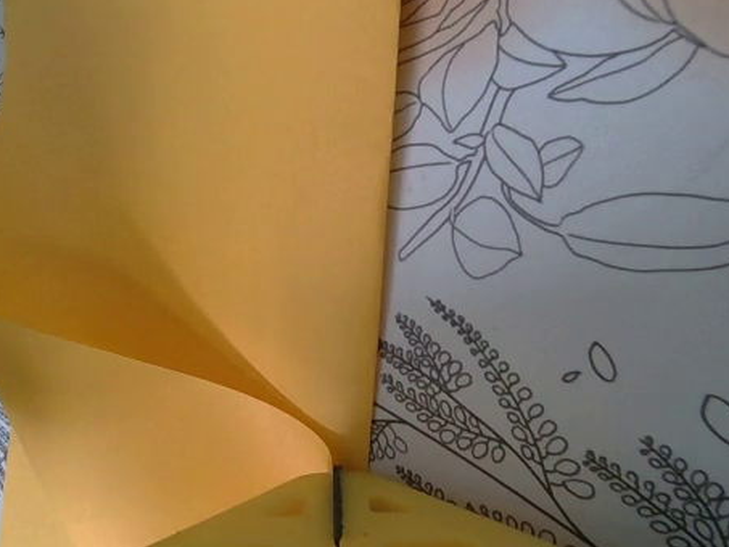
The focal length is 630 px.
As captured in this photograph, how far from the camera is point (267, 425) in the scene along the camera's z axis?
0.10 metres

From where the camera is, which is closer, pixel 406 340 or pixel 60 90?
pixel 406 340

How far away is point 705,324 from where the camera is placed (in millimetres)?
65

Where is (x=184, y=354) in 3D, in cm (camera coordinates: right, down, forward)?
(-3.1, 1.4, 10.7)

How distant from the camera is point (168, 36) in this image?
95 millimetres

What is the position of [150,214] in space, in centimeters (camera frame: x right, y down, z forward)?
(-3.6, -1.0, 10.5)

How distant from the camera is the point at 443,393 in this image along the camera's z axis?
8.3cm

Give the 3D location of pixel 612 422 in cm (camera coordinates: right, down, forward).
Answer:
(2.8, 1.7, 7.2)

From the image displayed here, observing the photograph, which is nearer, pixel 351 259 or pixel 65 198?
pixel 351 259

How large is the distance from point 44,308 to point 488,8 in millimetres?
111

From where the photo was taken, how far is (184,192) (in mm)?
99

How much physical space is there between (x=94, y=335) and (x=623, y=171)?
0.10m

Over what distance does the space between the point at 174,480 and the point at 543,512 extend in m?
0.07

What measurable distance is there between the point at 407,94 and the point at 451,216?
0.02 meters

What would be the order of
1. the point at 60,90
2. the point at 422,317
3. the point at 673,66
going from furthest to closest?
the point at 60,90
the point at 422,317
the point at 673,66

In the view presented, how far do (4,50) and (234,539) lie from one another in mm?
112

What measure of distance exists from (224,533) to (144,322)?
0.05 metres

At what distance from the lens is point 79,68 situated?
0.359 feet

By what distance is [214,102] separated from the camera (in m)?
0.09

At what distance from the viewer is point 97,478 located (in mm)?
128

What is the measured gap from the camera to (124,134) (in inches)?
4.14

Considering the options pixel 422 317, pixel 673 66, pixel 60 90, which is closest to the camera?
pixel 673 66
